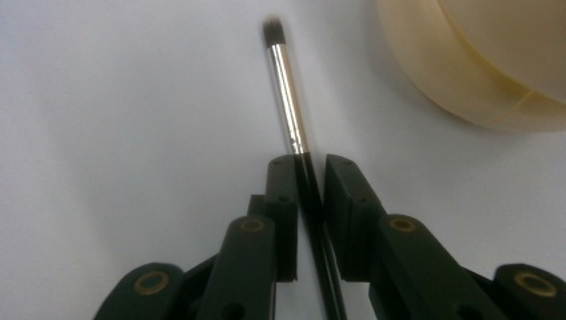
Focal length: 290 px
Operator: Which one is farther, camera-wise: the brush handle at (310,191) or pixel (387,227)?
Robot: It's the brush handle at (310,191).
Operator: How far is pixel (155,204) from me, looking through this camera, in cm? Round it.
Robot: 11 centimetres, roughly.
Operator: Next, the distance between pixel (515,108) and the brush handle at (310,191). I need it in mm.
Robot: ~65 millimetres
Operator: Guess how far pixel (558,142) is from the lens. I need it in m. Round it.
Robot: About 0.11 metres from the camera.
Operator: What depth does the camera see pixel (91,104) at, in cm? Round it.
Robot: I'd say 11 centimetres.
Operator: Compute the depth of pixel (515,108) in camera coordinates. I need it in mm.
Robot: 84 millimetres.
